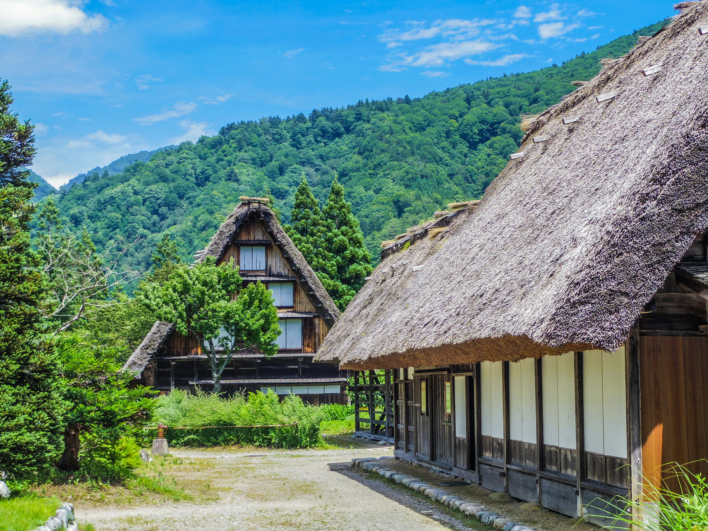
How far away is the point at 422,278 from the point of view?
1443cm

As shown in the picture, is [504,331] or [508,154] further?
[508,154]

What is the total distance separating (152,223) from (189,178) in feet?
24.9

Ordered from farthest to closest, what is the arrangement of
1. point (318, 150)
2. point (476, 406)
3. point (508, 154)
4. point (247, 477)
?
point (318, 150) → point (508, 154) → point (247, 477) → point (476, 406)

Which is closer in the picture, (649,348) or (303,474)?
(649,348)

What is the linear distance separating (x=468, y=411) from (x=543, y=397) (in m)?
2.94

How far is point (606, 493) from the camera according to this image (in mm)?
8445

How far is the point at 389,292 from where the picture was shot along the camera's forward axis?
57.7 feet

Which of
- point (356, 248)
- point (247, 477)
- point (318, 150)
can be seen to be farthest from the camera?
point (318, 150)

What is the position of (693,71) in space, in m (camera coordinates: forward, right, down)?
(9.26, 4.62, -2.64)

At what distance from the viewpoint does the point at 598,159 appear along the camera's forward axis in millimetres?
10203

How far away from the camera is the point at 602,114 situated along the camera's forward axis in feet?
39.1

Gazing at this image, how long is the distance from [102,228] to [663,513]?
199 feet

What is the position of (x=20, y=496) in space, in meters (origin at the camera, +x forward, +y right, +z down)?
(9.83, -4.83, 3.34)

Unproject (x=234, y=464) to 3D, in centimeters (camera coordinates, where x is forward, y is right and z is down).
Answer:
(1758, -309, 515)

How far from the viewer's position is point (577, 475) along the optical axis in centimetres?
909

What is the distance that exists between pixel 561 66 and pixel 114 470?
7214 centimetres

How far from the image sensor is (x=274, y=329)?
85.9ft

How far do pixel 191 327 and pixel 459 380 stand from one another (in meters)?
14.8

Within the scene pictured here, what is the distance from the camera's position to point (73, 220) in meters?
63.1

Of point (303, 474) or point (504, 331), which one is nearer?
point (504, 331)

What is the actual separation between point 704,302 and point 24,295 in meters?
9.72

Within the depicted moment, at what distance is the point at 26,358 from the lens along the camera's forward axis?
10.4m
